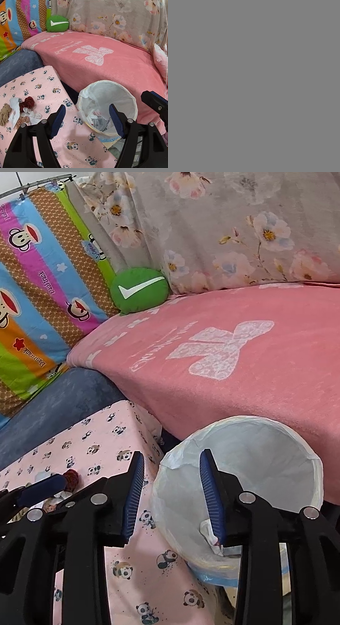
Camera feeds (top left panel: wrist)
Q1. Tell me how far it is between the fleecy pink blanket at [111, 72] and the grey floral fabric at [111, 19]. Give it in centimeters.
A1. Somewhere around 71 cm.

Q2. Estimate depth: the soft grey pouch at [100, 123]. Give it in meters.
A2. Depth: 0.42 m.

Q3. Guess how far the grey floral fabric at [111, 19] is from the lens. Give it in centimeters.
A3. Roughly 61 cm from the viewpoint.

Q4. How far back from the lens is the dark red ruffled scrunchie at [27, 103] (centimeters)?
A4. Somewhere near 22 cm.

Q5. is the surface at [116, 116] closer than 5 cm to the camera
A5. No

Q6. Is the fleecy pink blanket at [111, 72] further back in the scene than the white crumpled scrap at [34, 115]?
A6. Yes

